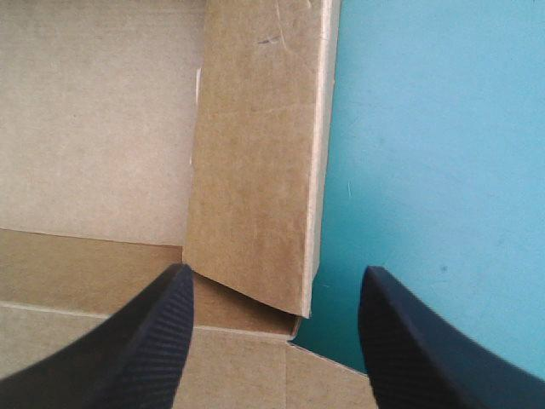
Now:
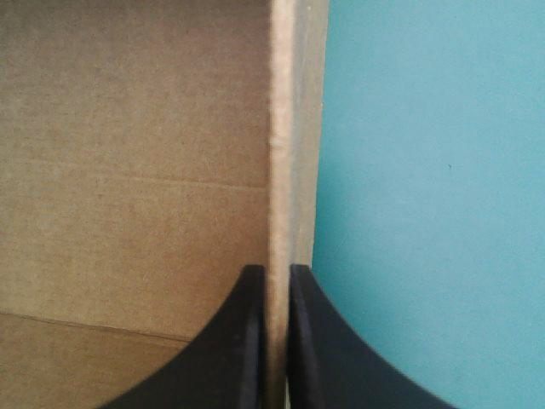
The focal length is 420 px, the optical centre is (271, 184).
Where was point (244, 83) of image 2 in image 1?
out of view
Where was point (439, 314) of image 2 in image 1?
[479, 171]
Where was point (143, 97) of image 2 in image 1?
out of view
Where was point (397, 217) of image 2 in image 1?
[447, 58]
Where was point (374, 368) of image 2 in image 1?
on the gripper
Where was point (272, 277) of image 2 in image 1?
moved
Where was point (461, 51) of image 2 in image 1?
out of view
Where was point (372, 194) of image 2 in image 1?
[421, 28]
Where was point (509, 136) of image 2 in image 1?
out of view
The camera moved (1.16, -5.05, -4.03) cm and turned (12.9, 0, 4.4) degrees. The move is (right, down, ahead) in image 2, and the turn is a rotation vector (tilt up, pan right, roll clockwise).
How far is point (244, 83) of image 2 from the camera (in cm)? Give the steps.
Match in image 1: out of view, so can't triangulate
Depth by eye ~ 17.6 cm
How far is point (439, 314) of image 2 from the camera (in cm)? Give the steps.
Match in image 1: (479, 171)
Lens distortion: small
Without the rotation = (479, 171) rotated by (-12.9, 0, -4.4) degrees = (484, 250)
Disparity in y = 250 - 314 = -64 px
Pixels from centre = 250 - 184 = 66 px
Depth = (focal length * move down - pixels from centre * move ahead) / disparity = (420 * (-5.05) - 66 * (-4.03)) / (-64) = (-2121 - (-265.98)) / (-64) = -1855.02 / (-64) = 29.0 cm
